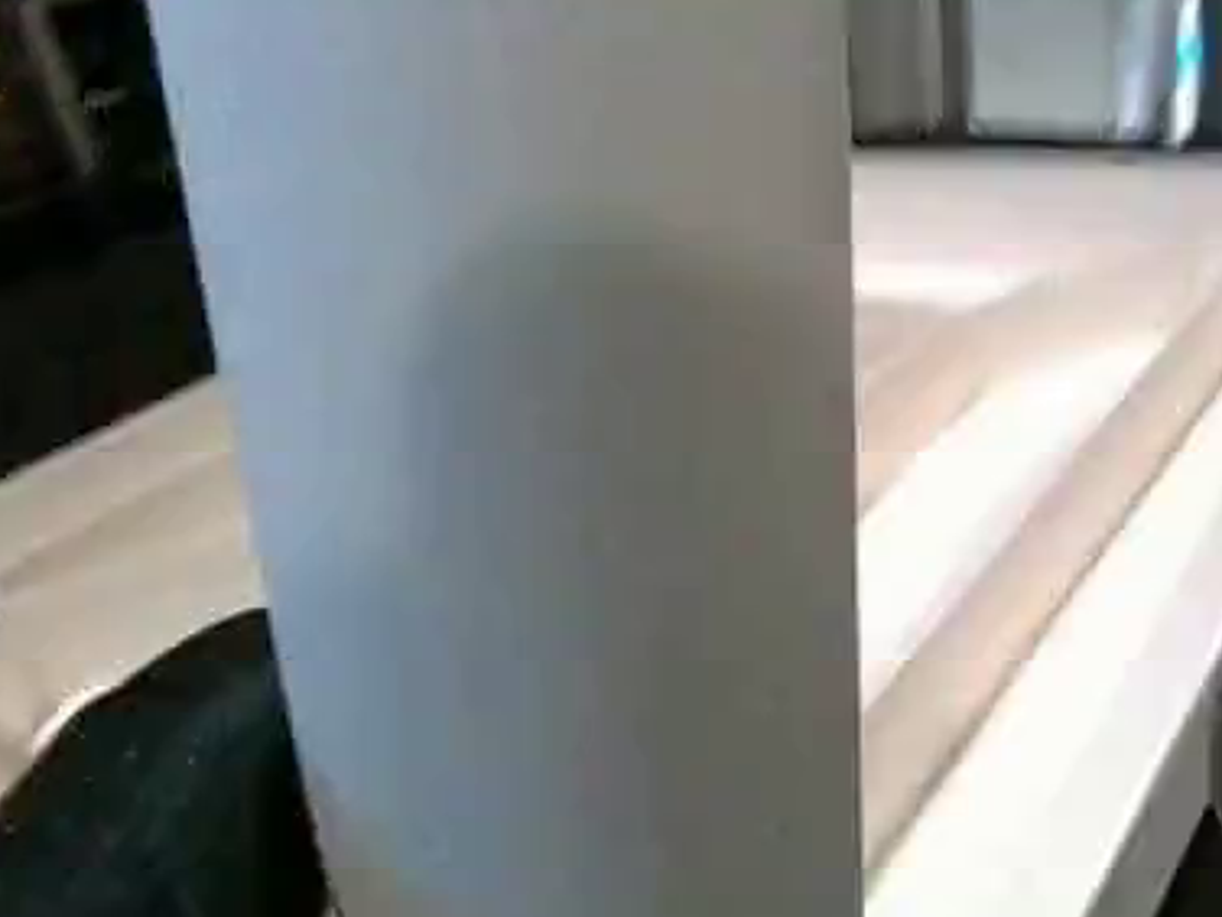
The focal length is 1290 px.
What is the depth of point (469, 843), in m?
0.077
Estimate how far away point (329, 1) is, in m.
0.061
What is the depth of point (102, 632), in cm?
34.7
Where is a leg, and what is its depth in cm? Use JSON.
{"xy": [550, 525], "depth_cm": 6.9}
